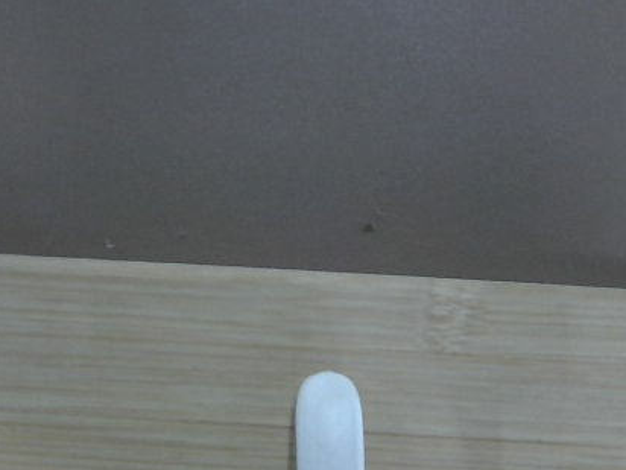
Tell me the distance from the camera to point <131, 136>.
[a] 49.5 cm
[b] 13.3 cm
[c] 32.0 cm
[d] 20.7 cm
-> d
how far away is point <14, 137> from the camera in this shot
[a] 40.7 cm
[b] 20.6 cm
-> b
What is the Euclidean distance between point <585, 87> and point <131, 136>?
[a] 24.0 cm
[b] 76.8 cm
[c] 13.4 cm
[d] 42.9 cm
-> c
Point <407, 350> is how far from point <11, 228>?
[a] 8.0 cm
[b] 12.0 cm
-> b
From this vantage point, how far off is point <58, 120>?
[a] 20.6 cm
[b] 47.2 cm
[c] 31.2 cm
-> a
How far is point <14, 137> located from point <414, 239>?
[a] 7.0 cm
[b] 20.7 cm
[c] 12.1 cm
[d] 4.1 cm
-> c
How far does point <11, 228> lie from the point of view of this shot?
[a] 12.6 cm
[b] 33.5 cm
[c] 20.6 cm
-> c
what depth is point <414, 239> at
[a] 30.8 cm
[b] 9.2 cm
[c] 13.8 cm
[d] 20.6 cm
-> d
